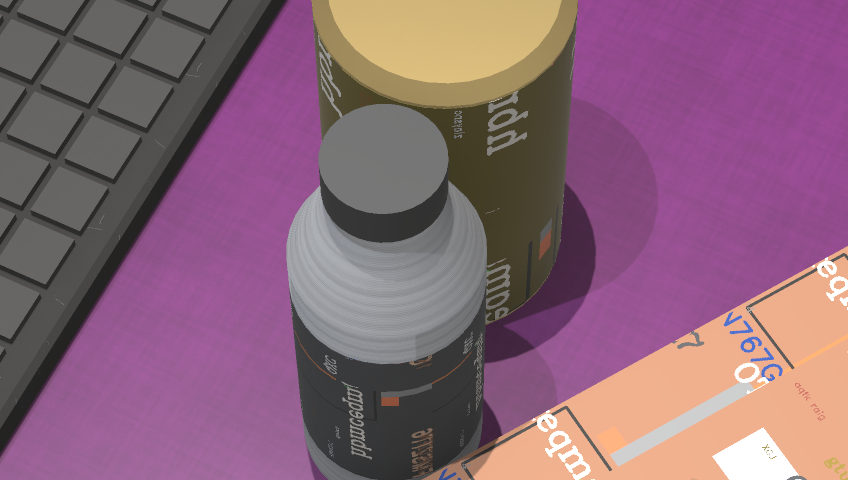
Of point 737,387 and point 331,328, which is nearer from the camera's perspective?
point 331,328

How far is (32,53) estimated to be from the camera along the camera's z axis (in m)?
0.776

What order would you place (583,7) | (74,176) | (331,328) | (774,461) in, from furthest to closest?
1. (583,7)
2. (74,176)
3. (774,461)
4. (331,328)

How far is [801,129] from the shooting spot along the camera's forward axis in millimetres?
781

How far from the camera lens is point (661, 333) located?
0.747 meters

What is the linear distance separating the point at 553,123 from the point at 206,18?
0.145 m

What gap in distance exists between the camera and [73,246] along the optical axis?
0.745 m

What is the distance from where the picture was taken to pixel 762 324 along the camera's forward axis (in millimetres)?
726

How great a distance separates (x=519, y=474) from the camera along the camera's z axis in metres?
0.704

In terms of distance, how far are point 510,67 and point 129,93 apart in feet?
0.531

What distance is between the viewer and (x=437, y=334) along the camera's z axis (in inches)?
25.39

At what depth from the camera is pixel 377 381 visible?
0.659 m

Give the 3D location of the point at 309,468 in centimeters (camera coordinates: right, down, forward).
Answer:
(-3.1, 6.2, 72.7)

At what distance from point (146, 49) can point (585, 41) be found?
13.1 cm

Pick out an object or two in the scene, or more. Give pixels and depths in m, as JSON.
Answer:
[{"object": "bottle", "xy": [388, 302], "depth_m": 0.633}]

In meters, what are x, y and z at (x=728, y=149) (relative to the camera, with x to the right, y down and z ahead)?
(0.089, -0.026, 0.778)

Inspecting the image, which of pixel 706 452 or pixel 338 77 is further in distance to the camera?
pixel 706 452

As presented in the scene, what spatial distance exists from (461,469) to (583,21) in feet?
0.535
